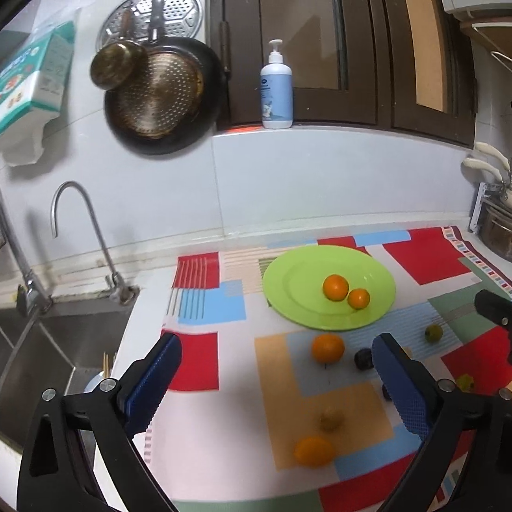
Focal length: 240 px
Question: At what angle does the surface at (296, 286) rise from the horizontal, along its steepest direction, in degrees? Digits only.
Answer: 5

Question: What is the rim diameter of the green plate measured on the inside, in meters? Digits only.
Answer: 0.192

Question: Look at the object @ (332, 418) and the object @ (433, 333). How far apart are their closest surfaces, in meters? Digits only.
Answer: 0.165

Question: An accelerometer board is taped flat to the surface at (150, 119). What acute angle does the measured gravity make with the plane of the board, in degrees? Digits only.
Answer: 5

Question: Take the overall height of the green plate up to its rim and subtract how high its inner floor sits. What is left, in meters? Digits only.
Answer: 0.015

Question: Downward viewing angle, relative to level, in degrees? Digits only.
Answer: 31

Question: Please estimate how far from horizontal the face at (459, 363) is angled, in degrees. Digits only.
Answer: 0

